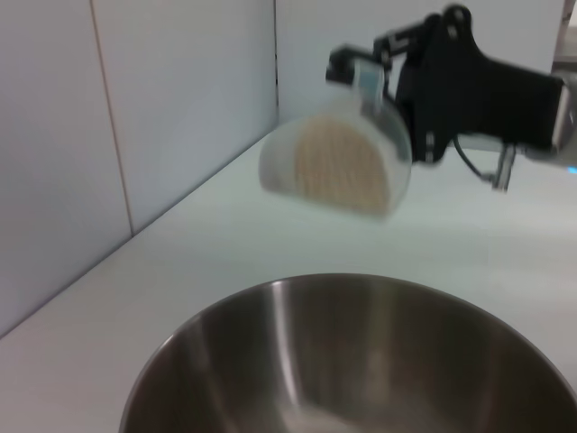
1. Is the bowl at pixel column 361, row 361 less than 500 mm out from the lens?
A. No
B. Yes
B
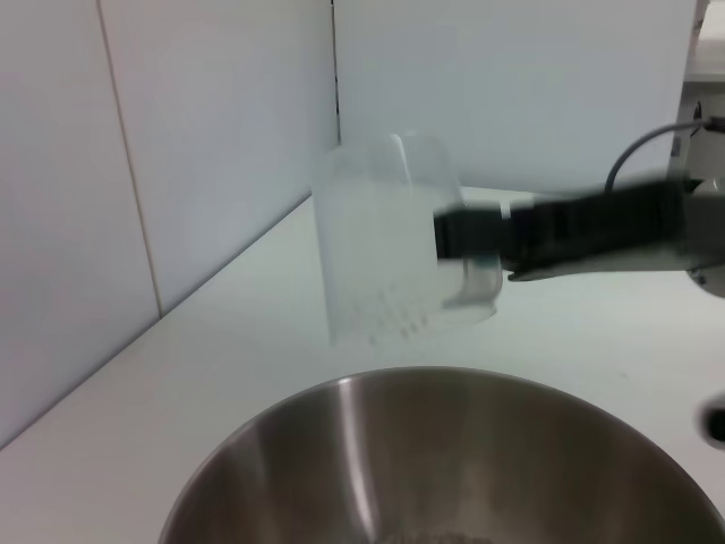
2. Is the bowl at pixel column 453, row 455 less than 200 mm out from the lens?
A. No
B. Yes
A
